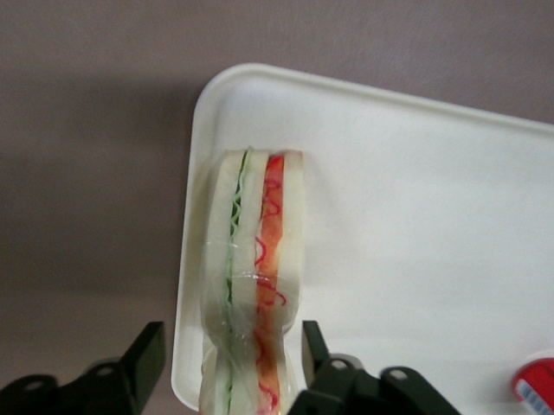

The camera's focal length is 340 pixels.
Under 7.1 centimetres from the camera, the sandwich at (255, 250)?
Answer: no
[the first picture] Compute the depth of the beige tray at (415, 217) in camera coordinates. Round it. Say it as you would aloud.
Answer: twenty-two centimetres
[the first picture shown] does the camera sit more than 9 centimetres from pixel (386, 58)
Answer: yes
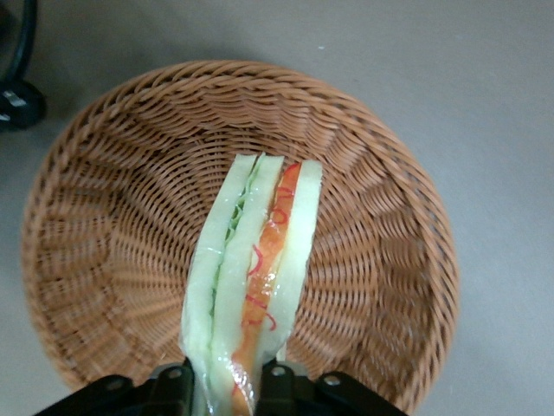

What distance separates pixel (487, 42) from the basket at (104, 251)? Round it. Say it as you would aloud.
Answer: thirty-two centimetres
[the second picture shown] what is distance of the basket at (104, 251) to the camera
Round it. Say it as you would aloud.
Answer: twenty-seven centimetres
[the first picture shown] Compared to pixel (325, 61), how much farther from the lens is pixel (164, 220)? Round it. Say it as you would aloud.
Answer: four centimetres
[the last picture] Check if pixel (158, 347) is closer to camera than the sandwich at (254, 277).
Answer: no
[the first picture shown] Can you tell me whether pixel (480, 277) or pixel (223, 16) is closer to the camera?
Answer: pixel (223, 16)
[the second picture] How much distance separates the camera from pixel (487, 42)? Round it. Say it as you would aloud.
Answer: twenty-two centimetres
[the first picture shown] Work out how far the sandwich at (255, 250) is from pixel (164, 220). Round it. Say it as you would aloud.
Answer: nine centimetres
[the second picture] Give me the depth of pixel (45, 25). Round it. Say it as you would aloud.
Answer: twenty-five centimetres
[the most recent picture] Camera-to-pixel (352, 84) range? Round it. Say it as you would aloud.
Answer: twenty-four centimetres
